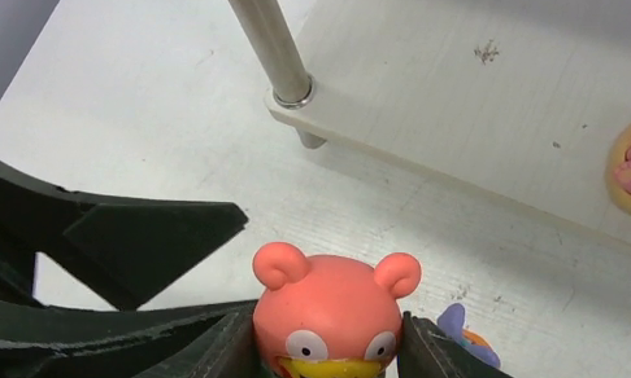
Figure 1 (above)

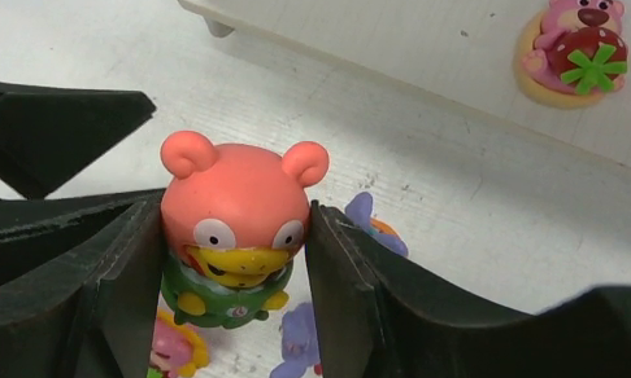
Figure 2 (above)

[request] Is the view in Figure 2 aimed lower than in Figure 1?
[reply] yes
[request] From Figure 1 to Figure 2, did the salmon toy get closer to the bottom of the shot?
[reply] no
